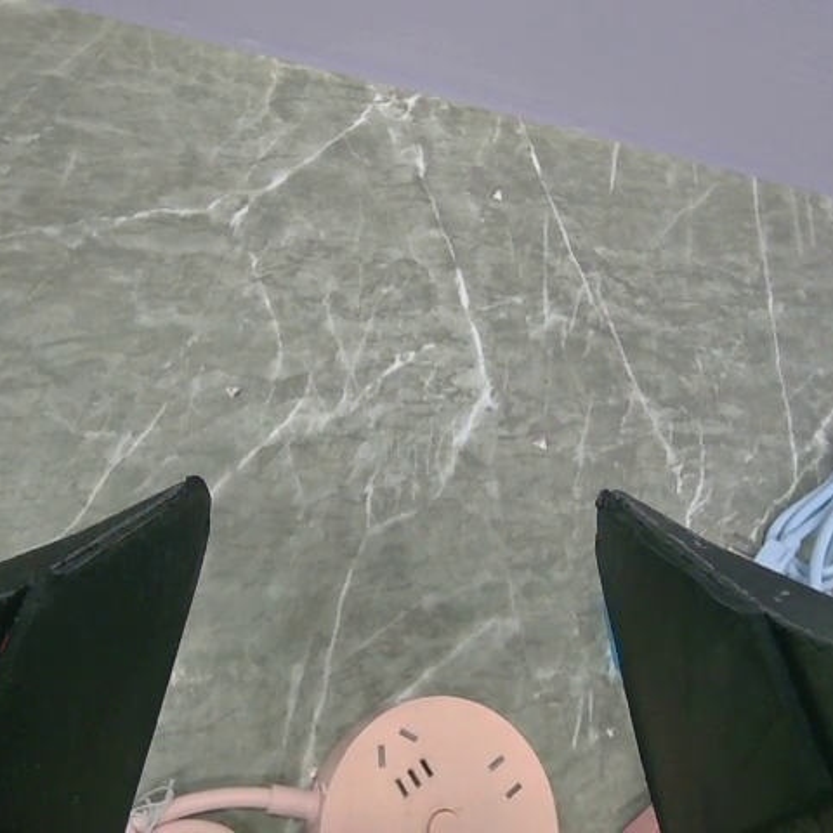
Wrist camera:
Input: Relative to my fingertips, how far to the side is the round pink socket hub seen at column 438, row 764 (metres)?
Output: right: 0.011 m
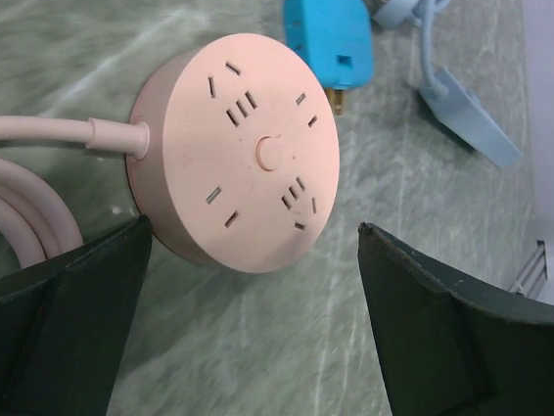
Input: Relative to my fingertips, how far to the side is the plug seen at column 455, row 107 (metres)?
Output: right: 0.153 m
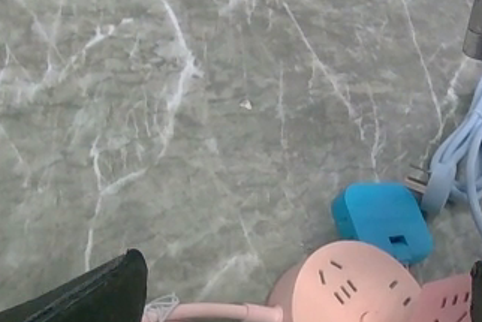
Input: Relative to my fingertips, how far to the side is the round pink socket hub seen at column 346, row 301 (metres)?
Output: right: 0.014 m
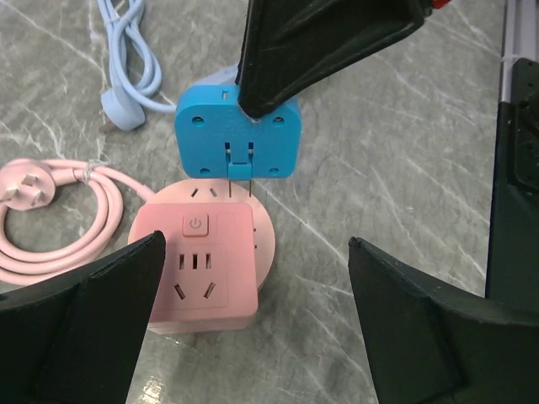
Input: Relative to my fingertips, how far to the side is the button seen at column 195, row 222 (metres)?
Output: left: 0.031 m
